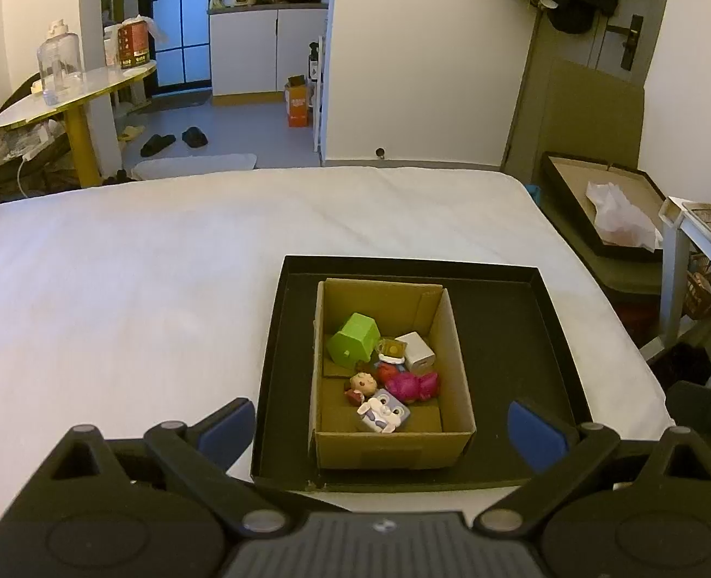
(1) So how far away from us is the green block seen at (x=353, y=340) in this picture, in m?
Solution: about 0.473m
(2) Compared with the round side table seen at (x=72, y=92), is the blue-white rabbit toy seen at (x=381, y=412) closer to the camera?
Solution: yes
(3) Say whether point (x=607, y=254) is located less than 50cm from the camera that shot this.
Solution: no
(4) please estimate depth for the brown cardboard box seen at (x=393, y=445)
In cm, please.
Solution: about 36.0cm
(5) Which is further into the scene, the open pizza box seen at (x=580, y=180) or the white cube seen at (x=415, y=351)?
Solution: the open pizza box
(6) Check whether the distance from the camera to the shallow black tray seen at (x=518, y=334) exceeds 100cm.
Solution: no
